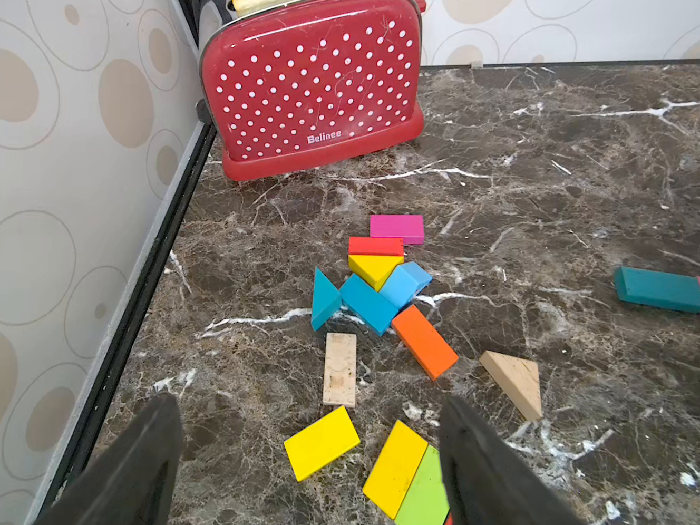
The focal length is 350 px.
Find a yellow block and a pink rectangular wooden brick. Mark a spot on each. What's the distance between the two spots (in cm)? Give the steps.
Yellow block: pixel (328, 438), depth ≈ 30.3 cm
Pink rectangular wooden brick: pixel (388, 225), depth ≈ 40.6 cm
Gap in the image plane ≈ 18.5 cm
Depth gap = 40.6 - 30.3 = 10.3 cm
Straight-line distance = √(gap in the image plane² + depth gap²) = √(18.5² + 10.3²) = 21.2 cm
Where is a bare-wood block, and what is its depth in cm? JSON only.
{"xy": [339, 359], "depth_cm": 33.6}
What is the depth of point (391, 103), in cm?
42.8
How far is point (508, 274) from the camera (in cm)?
37.1
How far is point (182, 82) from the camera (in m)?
0.592
